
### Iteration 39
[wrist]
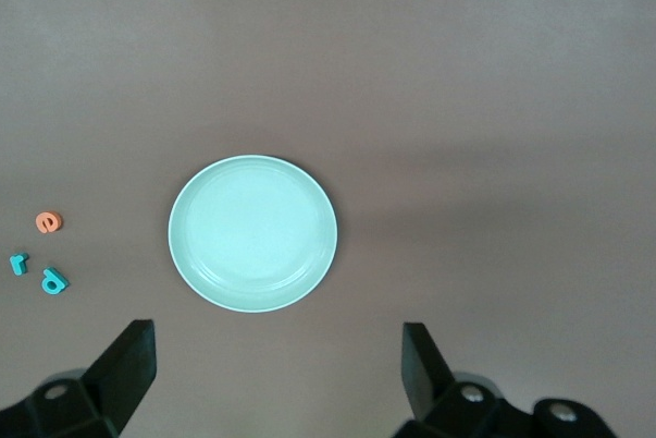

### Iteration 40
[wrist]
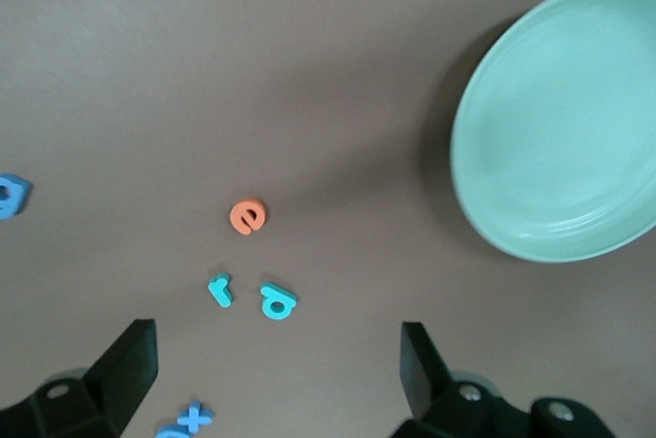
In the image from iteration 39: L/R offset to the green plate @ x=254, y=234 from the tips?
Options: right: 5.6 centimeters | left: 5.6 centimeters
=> left: 5.6 centimeters
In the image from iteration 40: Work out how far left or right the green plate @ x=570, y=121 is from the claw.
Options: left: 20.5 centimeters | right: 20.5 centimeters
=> right: 20.5 centimeters
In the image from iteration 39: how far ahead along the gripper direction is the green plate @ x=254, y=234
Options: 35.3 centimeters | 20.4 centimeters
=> 35.3 centimeters
